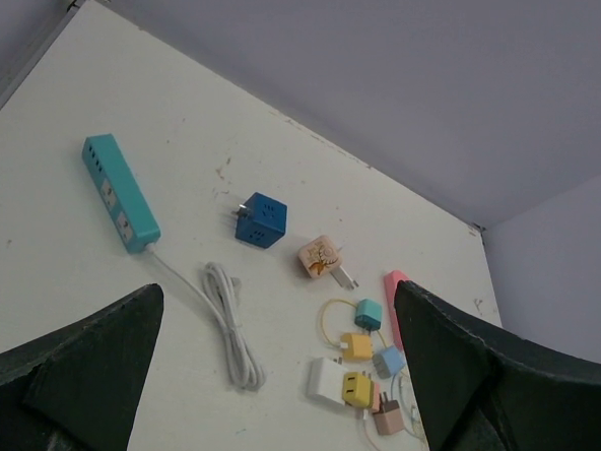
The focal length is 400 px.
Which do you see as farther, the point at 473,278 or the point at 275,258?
the point at 473,278

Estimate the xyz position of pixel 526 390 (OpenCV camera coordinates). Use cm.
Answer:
(3.8, 2.8, 6.6)

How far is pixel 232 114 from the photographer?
0.753 meters

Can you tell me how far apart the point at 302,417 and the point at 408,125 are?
654 mm

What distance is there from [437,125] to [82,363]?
0.917 meters

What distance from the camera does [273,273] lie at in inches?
25.22

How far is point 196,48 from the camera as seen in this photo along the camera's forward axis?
2.537 feet

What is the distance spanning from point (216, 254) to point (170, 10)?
1.549 feet

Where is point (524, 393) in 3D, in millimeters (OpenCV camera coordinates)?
(38, 29, 67)

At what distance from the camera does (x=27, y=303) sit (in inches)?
16.75

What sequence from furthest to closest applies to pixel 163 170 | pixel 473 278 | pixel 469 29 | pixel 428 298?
pixel 473 278
pixel 469 29
pixel 163 170
pixel 428 298

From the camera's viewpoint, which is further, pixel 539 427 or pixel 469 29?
pixel 469 29

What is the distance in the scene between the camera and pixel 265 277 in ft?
2.055

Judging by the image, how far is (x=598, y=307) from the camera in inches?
34.92

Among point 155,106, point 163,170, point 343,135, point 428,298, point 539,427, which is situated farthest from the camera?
point 343,135

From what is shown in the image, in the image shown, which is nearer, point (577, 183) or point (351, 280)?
point (351, 280)

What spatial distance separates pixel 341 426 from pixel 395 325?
23.3cm

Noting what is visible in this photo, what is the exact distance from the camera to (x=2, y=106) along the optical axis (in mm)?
504

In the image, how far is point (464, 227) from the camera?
1.110 metres

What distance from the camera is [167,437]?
1.464 feet

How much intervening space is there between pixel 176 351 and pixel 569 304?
0.915 meters

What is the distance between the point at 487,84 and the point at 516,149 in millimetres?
218

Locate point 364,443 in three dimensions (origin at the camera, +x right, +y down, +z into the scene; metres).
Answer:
(0.098, 0.331, 0.596)
